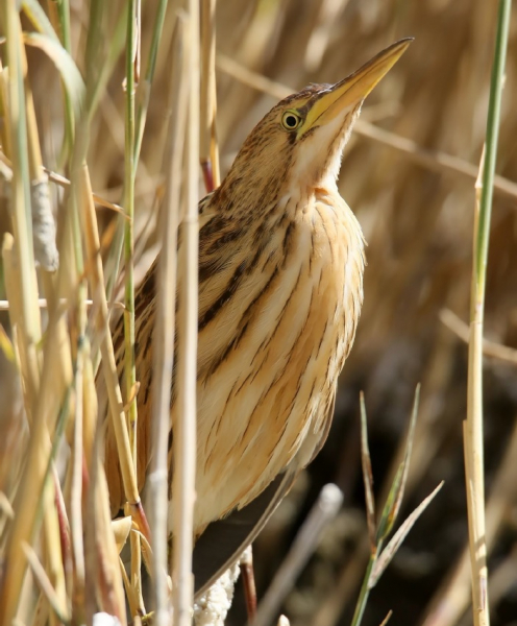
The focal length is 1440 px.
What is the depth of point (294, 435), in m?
0.697
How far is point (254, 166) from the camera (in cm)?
67.0
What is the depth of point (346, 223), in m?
0.673
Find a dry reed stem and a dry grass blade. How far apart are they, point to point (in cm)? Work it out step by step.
Dry reed stem: pixel (107, 350), depth: about 51.7 cm
Dry grass blade: pixel (397, 481), depth: about 56.6 cm
Gap across the image: about 12.1 cm
Depth gap = 56.6 - 51.7 = 4.9 cm
Total distance = sqrt(gap across the image^2 + depth gap^2) = sqrt(12.1^2 + 4.9^2) = 13.1 cm
